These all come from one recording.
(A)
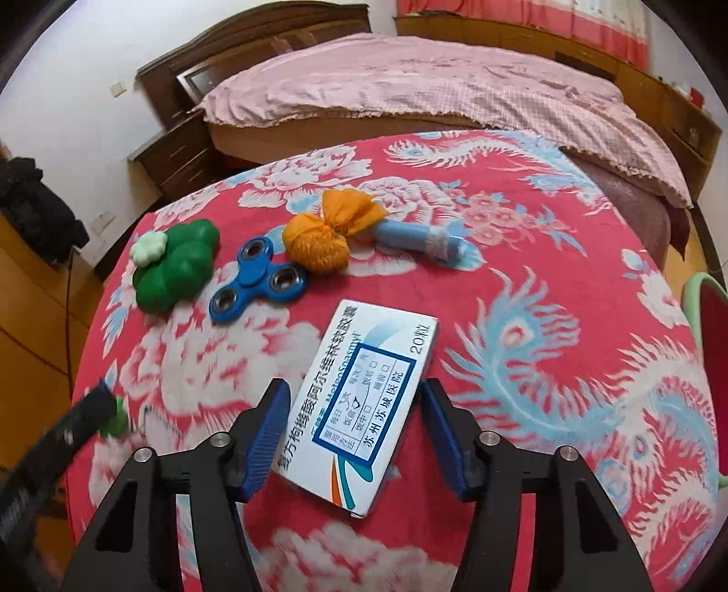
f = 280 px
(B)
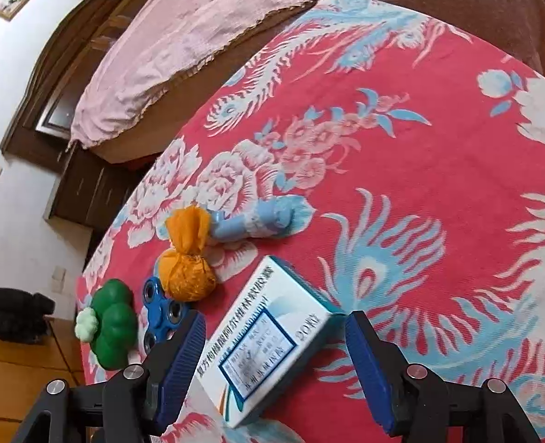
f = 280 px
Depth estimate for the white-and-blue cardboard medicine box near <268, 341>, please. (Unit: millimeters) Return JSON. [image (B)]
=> {"result_mm": 132}
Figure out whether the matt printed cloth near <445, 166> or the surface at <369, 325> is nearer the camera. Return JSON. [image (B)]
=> {"result": "surface at <369, 325>"}
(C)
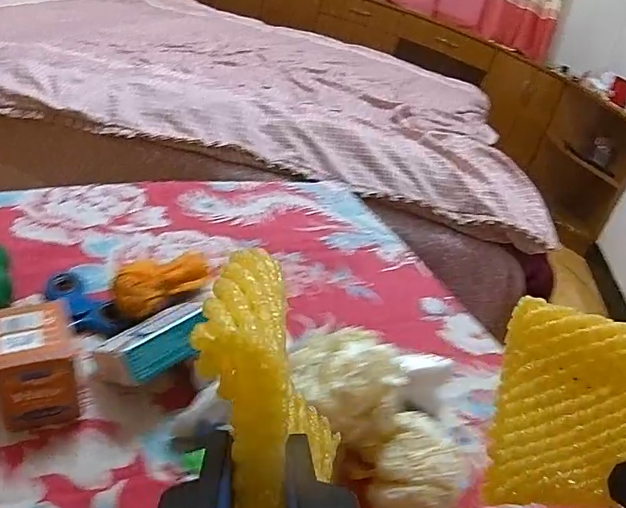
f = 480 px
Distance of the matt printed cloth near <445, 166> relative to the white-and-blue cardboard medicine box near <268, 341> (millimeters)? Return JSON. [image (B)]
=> {"result_mm": 126}
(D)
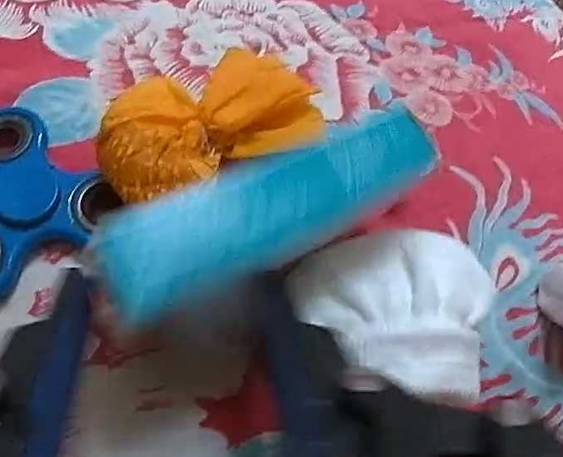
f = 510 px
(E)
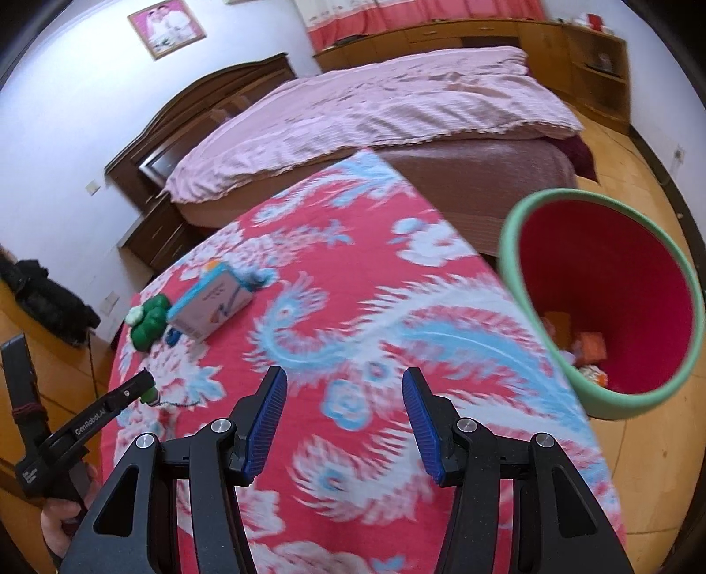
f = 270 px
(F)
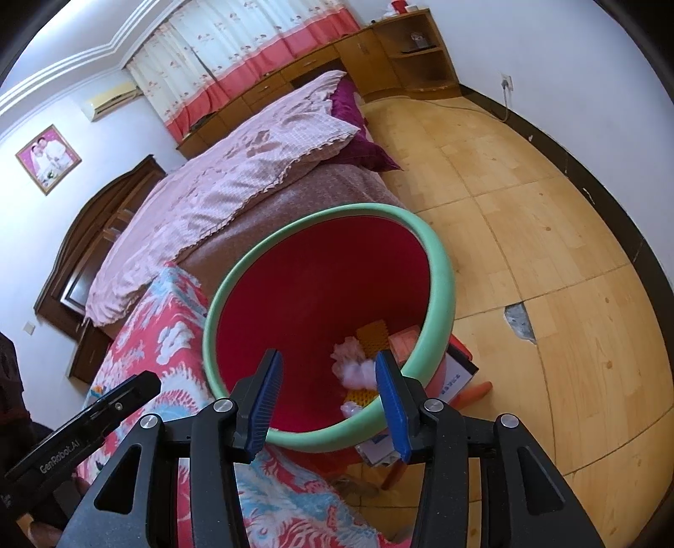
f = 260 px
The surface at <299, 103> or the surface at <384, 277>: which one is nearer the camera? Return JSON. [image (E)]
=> {"result": "surface at <384, 277>"}
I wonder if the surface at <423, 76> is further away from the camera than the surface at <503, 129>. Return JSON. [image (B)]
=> {"result": true}
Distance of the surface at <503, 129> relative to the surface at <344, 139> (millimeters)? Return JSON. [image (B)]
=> {"result_mm": 96}
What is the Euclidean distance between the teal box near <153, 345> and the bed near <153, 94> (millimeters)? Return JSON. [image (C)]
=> {"result_mm": 806}
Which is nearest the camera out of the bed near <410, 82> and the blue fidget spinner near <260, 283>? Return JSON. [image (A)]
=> {"result": "blue fidget spinner"}
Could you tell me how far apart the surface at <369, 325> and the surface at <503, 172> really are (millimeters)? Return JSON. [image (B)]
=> {"result_mm": 99}
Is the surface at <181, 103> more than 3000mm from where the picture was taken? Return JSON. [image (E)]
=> {"result": false}
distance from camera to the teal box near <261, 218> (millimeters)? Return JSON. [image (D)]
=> {"result_mm": 109}
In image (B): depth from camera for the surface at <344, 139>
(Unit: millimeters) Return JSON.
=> {"result_mm": 166}
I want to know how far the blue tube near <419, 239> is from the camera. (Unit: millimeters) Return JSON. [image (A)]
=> {"result_mm": 160}
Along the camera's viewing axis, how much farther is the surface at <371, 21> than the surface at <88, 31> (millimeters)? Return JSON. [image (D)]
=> {"result_mm": 37}
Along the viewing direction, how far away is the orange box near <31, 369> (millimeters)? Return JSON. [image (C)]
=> {"result_mm": 190}
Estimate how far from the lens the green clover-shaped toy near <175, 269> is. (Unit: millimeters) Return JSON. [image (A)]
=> {"result_mm": 179}
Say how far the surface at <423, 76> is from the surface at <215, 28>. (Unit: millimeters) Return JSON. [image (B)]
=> {"result_mm": 651}
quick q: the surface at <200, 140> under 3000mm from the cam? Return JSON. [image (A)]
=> {"result": true}
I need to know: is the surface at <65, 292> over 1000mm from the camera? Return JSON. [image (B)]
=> {"result": true}
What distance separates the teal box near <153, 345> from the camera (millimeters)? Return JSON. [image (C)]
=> {"result_mm": 230}
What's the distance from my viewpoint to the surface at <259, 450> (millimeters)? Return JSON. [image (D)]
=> {"result_mm": 132}
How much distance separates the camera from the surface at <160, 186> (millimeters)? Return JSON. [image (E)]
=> {"result_mm": 1407}
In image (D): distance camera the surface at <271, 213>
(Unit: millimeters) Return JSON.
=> {"result_mm": 110}
